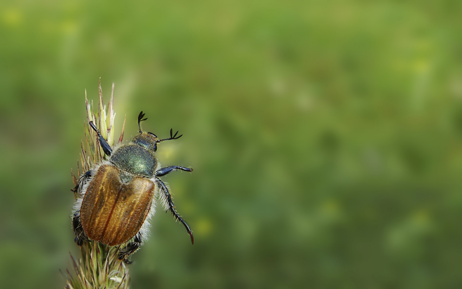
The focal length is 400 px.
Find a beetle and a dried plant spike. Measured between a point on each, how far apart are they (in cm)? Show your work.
Beetle: pixel (124, 193), depth ≈ 3.6 cm
Dried plant spike: pixel (95, 252), depth ≈ 3.5 cm
Difference across the image ≈ 0.5 cm
Depth difference = 3.6 − 3.5 = 0.1 cm
Total distance = √(difference across the image² + depth difference²) = √(0.5² + 0.1²) = 0.5 cm
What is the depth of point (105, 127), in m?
0.039
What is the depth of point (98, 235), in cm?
3.3
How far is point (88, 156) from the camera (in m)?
0.038
